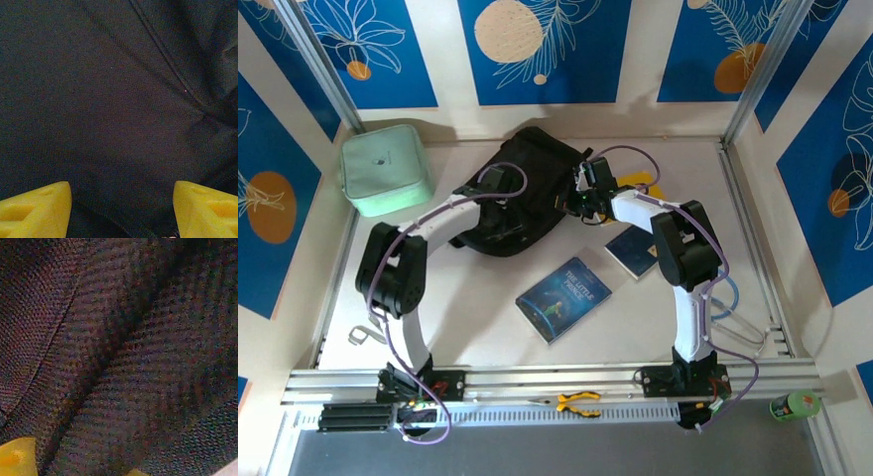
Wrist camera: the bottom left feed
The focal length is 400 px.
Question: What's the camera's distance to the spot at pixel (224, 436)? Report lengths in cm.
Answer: 9.4 centimetres.

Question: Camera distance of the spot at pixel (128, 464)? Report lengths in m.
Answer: 0.064 metres.

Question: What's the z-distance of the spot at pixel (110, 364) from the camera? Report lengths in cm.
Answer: 6.4 centimetres.

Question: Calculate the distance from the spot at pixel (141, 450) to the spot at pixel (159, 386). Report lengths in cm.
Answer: 1.0 centimetres.

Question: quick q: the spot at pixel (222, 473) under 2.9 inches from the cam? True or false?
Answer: False.

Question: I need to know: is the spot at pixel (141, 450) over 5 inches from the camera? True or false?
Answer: False.

